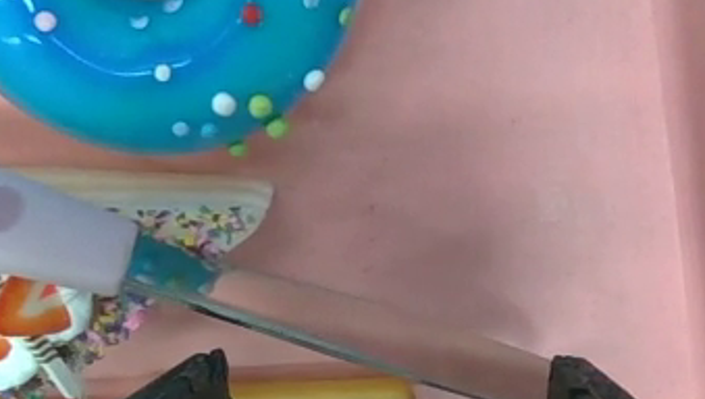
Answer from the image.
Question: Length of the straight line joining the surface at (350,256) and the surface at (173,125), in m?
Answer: 0.052 m

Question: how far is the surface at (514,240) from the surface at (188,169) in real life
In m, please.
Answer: 0.064 m

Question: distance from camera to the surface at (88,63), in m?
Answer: 0.137 m

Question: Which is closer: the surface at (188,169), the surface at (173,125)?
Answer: the surface at (173,125)

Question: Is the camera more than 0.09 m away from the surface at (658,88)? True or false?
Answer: true

